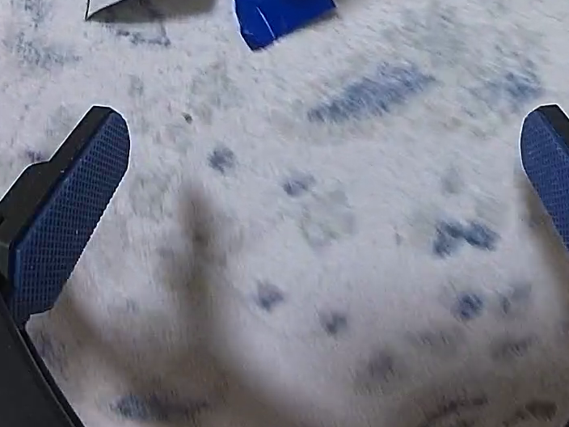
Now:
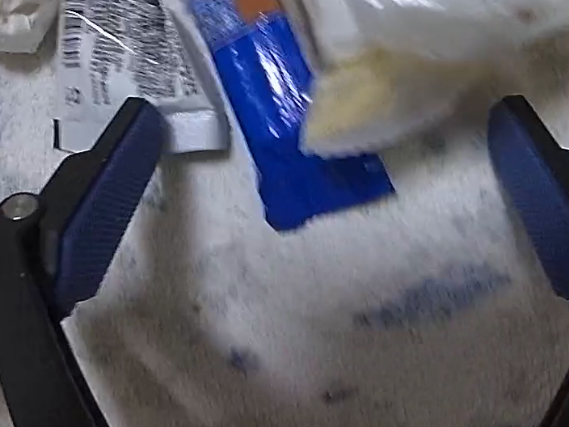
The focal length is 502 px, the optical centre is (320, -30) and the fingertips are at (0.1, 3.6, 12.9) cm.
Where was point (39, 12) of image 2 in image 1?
out of view
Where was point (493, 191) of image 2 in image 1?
[415, 12]
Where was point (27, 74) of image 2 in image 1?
out of view
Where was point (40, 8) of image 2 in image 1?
out of view
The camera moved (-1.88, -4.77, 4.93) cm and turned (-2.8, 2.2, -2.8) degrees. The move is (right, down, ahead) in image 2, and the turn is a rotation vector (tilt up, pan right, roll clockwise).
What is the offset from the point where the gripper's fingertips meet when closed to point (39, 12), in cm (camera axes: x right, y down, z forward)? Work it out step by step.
Same point in image 1: out of view, so can't triangulate
Depth by eye ~ 13.7 cm
Right of the camera ~ -8.7 cm
Down from the camera ~ 1.3 cm
Offset = (right, down, depth) - fingertips = (-8.7, 1.3, 13.7) - (0.1, 3.6, 12.9) = (-8.8, -2.3, 0.8) cm
Is that point where the fingertips would close? no
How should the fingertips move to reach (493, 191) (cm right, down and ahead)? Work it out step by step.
Same point in image 1: (415, 12)
Lens distortion: too large to triangulate
Depth by eye ~ 10.9 cm
Right of the camera ~ 4.2 cm
Down from the camera ~ 5.4 cm
Offset = (right, down, depth) - fingertips = (4.2, 5.4, 10.9) - (0.1, 3.6, 12.9) = (4.1, 1.8, -2.0) cm
Is that point where the fingertips would close? maybe
